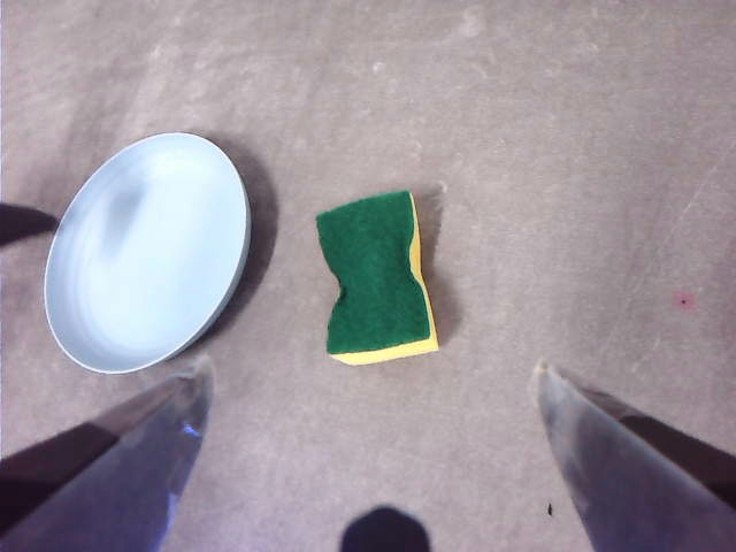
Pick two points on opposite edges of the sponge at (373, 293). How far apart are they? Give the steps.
Physical size: about 10.2 cm
Edges: (358, 201), (384, 360)
Apparent size = sqrt((384 - 358)^2 + (360 - 201)^2) = 161 px
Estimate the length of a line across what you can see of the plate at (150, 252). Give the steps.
Physical size: about 19.7 cm
Edges: (76, 362), (218, 148)
Apparent size = sqrt((218 - 76)^2 + (362 - 148)^2) = 257 px
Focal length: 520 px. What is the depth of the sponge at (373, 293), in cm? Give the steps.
Depth = focal length * physical size / apparent size = 520 * 10.2 / 161 = 32.9 cm
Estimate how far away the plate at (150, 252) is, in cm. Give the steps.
Depth = focal length * physical size / apparent size = 520 * 19.7 / 257 = 39.9 cm
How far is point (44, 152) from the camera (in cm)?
53.8
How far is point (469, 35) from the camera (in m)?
0.382
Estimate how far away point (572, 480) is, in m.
0.107
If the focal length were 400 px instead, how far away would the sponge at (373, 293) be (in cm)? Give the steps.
Depth = focal length * physical size / apparent size = 400 * 10.2 / 161 = 25.3 cm
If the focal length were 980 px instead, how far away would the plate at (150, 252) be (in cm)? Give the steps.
Depth = focal length * physical size / apparent size = 980 * 19.7 / 257 = 75.1 cm
